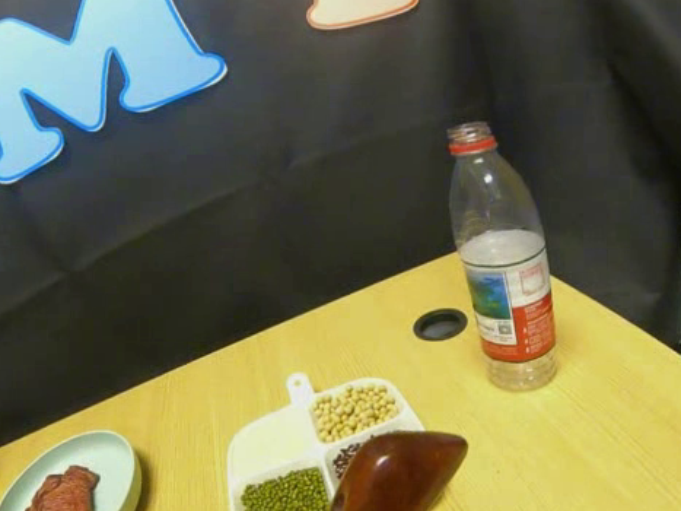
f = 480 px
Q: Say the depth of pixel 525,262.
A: 28.3 centimetres
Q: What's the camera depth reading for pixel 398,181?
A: 63.3 centimetres
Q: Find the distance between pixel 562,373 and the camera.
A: 33.2 centimetres
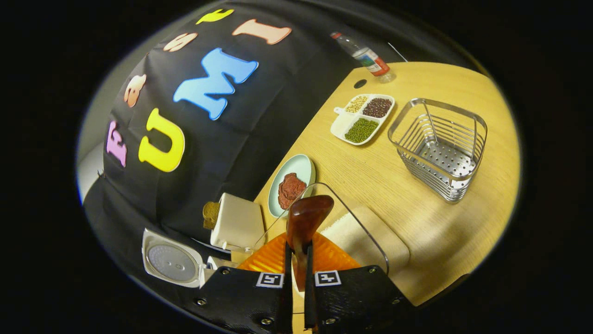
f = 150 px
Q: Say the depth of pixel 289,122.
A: 61.9 centimetres
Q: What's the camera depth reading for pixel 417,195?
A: 16.8 centimetres
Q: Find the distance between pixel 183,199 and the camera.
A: 63.8 centimetres
